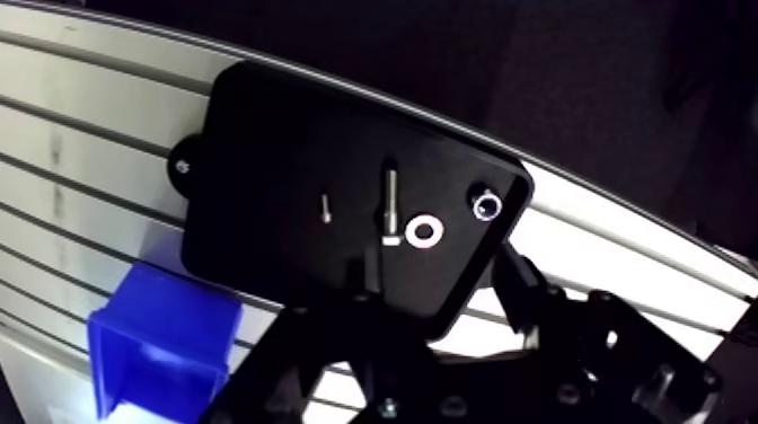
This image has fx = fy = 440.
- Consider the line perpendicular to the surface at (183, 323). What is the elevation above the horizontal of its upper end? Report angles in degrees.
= 4
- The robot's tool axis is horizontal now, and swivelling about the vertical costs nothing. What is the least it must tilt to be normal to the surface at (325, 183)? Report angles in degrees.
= 89
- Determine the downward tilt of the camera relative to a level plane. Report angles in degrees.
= 62
